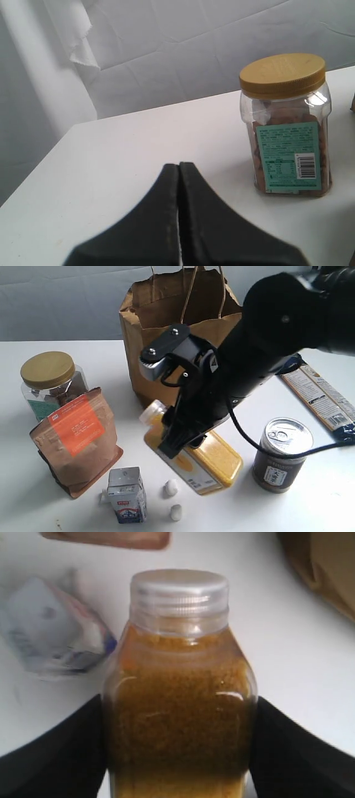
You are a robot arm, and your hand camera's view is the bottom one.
Any idea how far point 8,665 is from the bottle at 178,696?
A) 10 cm
B) 25 cm
C) 6 cm
D) 15 cm
B
Is the bottle at 178,696 nearer to the camera than point 282,700, or the other way round?
A) point 282,700
B) the bottle at 178,696
B
Q: distance between point 282,700 and point 131,759?
A) 39 cm
B) 22 cm
B
Point 15,704 from point 314,596, distance?
A) 50 cm
B) 30 cm
C) 85 cm
B
If I'm looking through this camera, how far away is point 170,779?
A) 20 cm
B) 10 cm
B
Is point 314,596 or point 131,759 the nearer one?
A) point 314,596
B) point 131,759
B
is point 8,665 further away than 10 cm from cam
A) No
B) Yes
B
Work out how far point 306,700 is from the camera's viewpoint.
A) 21 cm
B) 29 cm
C) 15 cm
B
